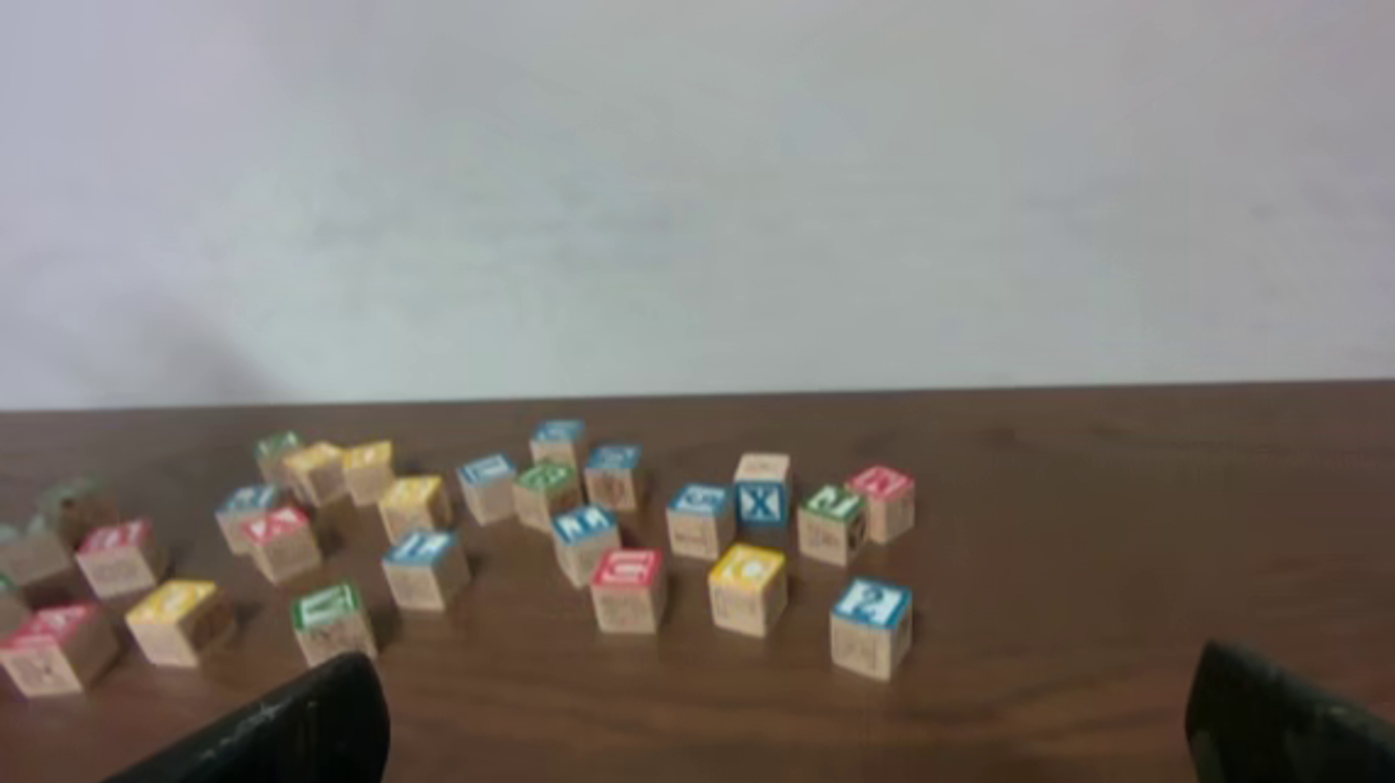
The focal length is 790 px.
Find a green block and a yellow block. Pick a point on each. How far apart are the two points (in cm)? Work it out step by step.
Green block: at (332, 601), depth ≈ 38.7 cm
Yellow block: at (749, 564), depth ≈ 39.0 cm
Gap in the image plane ≈ 20.6 cm
Depth gap = 39.0 - 38.7 = 0.3 cm
Distance = √(gap in the image plane² + depth gap²) = √(20.6² + 0.3²) = 20.6 cm
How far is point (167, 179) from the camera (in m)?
0.605
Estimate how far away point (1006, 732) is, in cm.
32.8
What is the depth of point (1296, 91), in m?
0.513
